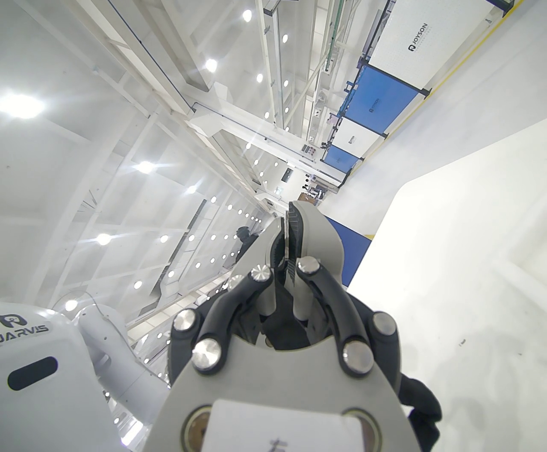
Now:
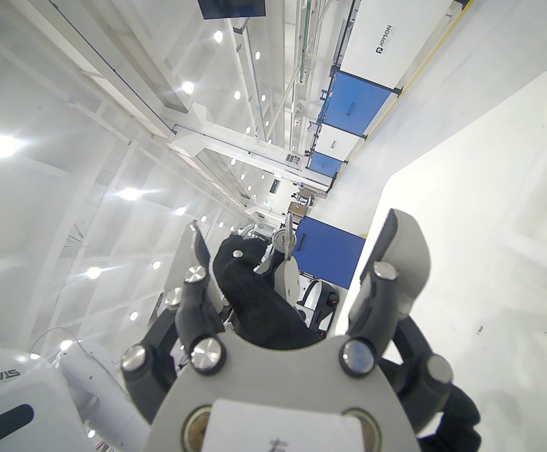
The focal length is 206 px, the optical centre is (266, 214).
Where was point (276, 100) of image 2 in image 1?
[299, 87]
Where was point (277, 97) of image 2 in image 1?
[300, 84]
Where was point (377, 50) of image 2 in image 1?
[410, 48]
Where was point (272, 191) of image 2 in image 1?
[283, 179]
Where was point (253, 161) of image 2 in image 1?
[268, 148]
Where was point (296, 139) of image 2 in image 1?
[314, 130]
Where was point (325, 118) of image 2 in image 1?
[347, 111]
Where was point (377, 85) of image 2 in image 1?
[405, 83]
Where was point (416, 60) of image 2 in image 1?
[449, 63]
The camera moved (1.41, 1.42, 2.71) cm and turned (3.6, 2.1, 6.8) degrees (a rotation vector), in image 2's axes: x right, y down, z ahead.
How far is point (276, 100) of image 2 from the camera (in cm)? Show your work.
Match in image 1: (299, 87)
Lens distortion: small
Corrected for the turn = (299, 87) rotated by (-3.6, -2.1, -6.8) degrees = (276, 102)
Shift in y = 102 − 100 = 2 px, too small to triangulate
Depth ≈ 564.3 cm
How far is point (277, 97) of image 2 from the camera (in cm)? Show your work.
Match in image 1: (300, 84)
Lens distortion: small
Corrected for the turn = (300, 84) rotated by (-3.6, -2.1, -6.8) degrees = (277, 99)
Shift in y = 99 − 97 = 2 px, too small to triangulate
Depth ≈ 556.4 cm
